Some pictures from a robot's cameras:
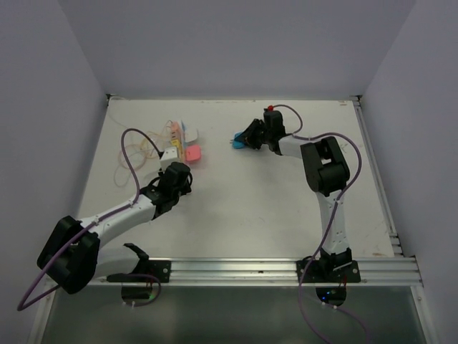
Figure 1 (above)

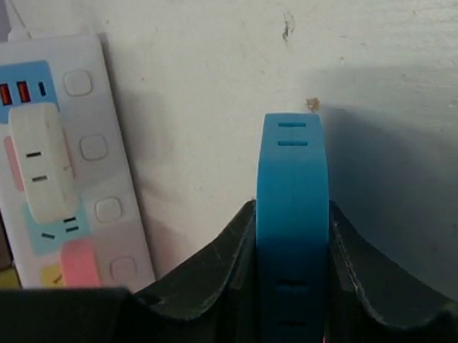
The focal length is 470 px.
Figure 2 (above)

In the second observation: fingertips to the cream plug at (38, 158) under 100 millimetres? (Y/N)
N
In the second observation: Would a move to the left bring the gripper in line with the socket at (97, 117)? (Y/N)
Y
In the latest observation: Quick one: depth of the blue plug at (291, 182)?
About 110 millimetres from the camera.
